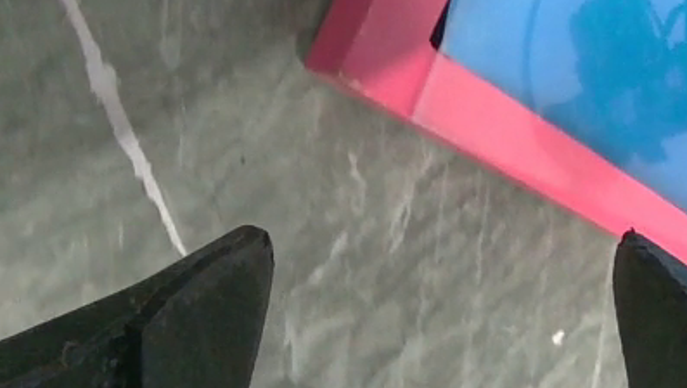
(1) How far does the camera sit from point column 516, row 168? (in cm) Return JSON.
Solution: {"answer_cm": 22.4}
(2) Which one is less deep in the scene, point column 201, row 89 or point column 452, row 170? Return JSON.
Solution: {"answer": "point column 201, row 89"}
(3) If I'm looking through this camera, how far away is point column 348, row 336? (in cm) Return JSON.
Solution: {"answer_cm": 23.8}
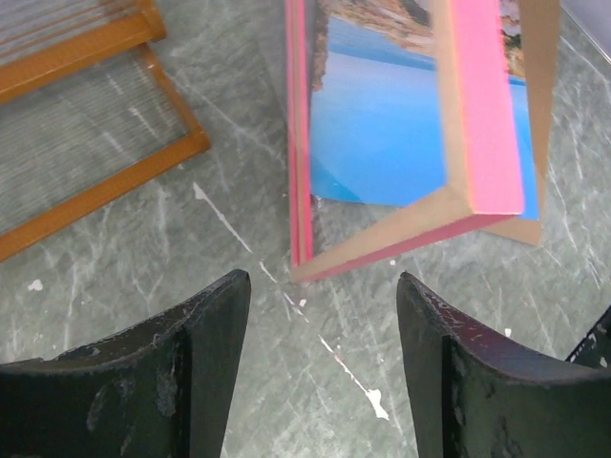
(4) How far does the camera sit from point column 179, row 247? (in cm) Return JSON.
Solution: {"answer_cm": 44.3}
(5) Which one is less deep in the scene, point column 217, row 363 or point column 24, row 54? Return JSON.
Solution: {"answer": "point column 217, row 363"}
(6) If I'm looking through this camera, how far away is point column 200, row 343? (in cm) Return JSON.
Solution: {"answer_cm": 9.9}
